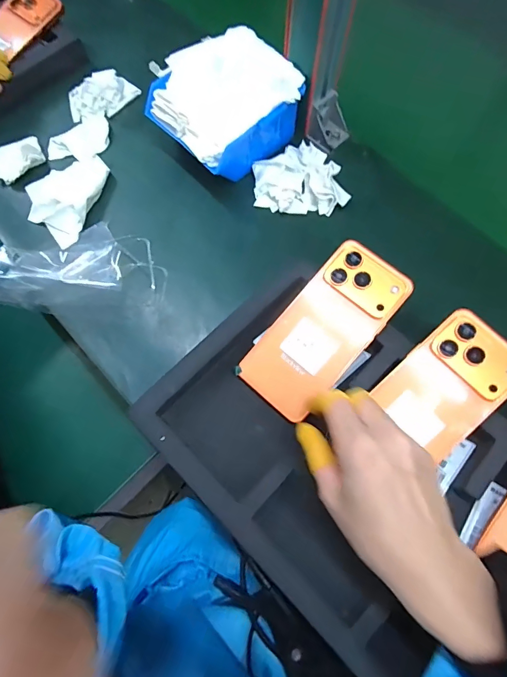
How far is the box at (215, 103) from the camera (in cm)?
43.2
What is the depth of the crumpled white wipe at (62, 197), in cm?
43.8
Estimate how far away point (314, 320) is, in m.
0.343
